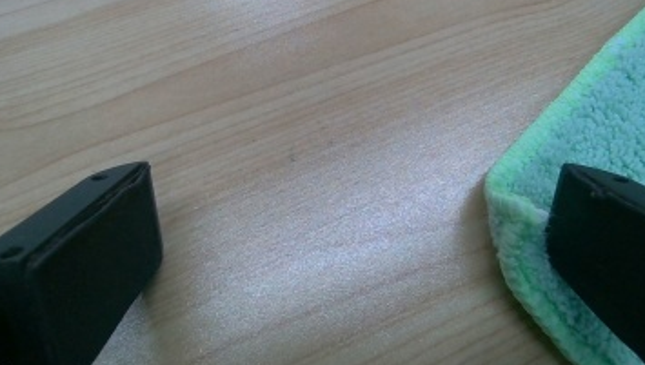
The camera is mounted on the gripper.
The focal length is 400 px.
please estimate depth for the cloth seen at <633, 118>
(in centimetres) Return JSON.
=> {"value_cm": 9.8}
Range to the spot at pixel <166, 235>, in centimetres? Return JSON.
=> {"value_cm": 9.8}
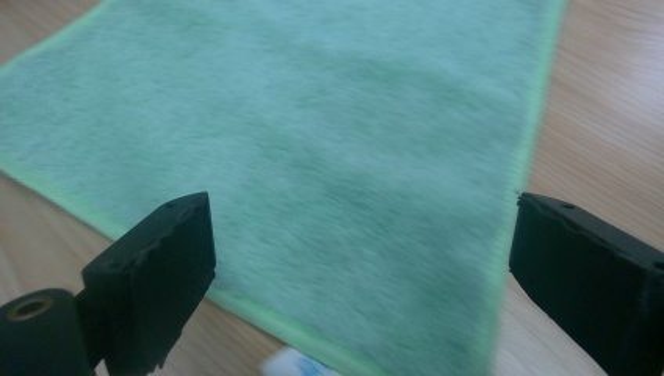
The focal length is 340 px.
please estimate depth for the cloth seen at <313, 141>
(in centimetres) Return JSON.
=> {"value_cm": 15.5}
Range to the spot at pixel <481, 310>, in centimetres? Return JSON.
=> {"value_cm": 11.9}
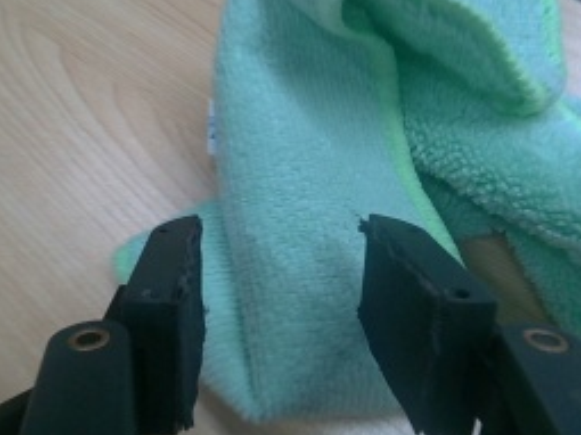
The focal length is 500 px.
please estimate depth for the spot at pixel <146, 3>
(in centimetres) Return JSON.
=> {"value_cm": 20.6}
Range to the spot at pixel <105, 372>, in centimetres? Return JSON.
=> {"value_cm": 6.1}
